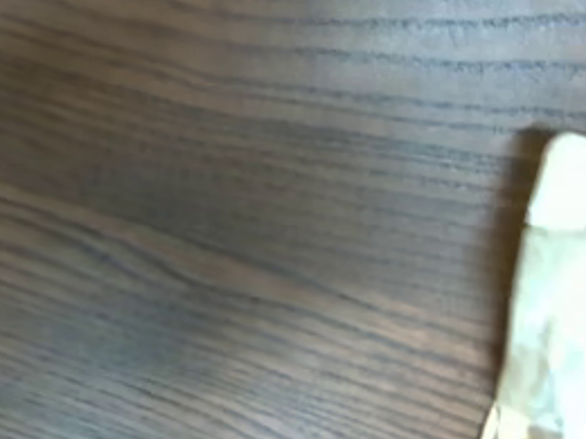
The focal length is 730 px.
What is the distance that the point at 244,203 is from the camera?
23.0 cm

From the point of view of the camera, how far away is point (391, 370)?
0.808ft

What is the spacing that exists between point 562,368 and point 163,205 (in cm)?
13.5

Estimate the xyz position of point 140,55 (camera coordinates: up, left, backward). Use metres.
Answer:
(0.050, 0.046, -0.217)

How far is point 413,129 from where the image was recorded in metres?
0.225

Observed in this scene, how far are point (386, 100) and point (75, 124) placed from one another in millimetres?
96

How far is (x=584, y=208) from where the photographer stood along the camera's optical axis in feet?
0.739

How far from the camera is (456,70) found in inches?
8.70

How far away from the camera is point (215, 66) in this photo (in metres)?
0.219

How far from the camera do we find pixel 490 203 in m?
0.232

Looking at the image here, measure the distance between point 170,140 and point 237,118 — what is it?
0.022 metres

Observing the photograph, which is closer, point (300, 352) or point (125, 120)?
point (125, 120)

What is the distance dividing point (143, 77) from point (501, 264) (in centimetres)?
12.6

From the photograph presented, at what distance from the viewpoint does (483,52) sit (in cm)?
22.0

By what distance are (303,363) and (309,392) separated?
11mm

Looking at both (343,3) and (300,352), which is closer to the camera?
(343,3)

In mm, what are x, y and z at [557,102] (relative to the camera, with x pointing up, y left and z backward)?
(35, -78, -224)

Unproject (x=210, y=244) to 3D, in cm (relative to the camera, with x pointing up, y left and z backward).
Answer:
(-0.8, 2.7, -23.3)

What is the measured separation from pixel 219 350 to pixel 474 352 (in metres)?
0.083

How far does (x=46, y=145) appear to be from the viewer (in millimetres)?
224

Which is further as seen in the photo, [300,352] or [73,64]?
[300,352]
